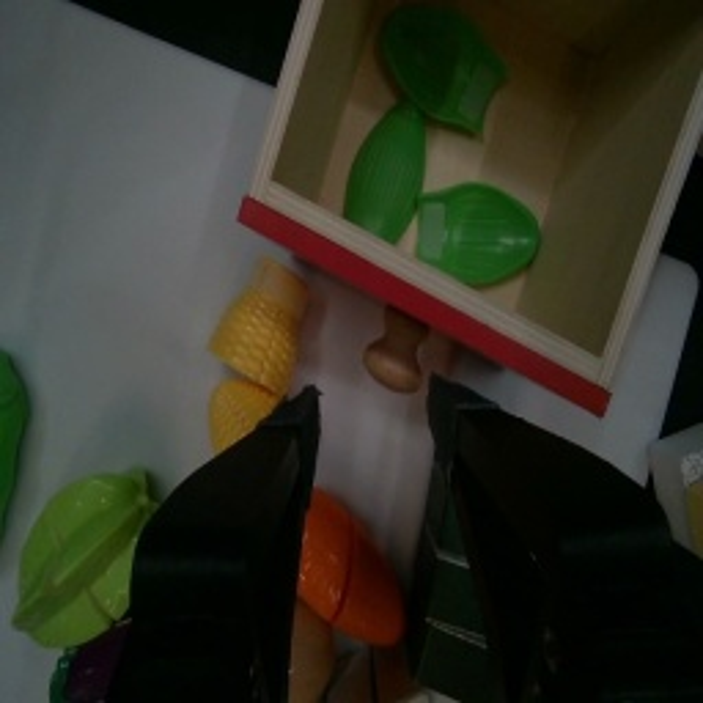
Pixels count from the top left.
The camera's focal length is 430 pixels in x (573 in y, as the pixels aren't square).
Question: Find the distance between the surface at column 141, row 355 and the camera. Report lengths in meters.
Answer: 0.204m.

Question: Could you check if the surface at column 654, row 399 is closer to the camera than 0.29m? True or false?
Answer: True.

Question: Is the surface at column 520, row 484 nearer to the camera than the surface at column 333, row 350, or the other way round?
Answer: The surface at column 520, row 484.

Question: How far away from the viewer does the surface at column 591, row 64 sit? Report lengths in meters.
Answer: 0.193m.

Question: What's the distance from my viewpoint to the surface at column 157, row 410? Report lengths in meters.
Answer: 0.204m.

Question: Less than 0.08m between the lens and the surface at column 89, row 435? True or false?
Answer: False.

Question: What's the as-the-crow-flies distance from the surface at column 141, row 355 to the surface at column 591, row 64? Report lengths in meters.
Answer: 0.231m.

